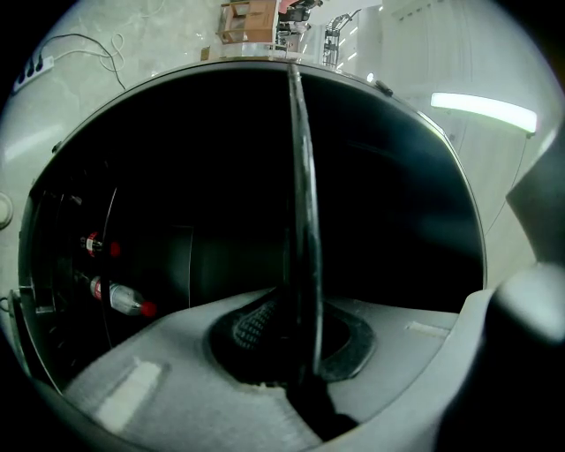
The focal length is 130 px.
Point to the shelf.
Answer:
(303, 195)

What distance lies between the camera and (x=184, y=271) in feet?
0.88

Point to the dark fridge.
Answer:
(204, 160)
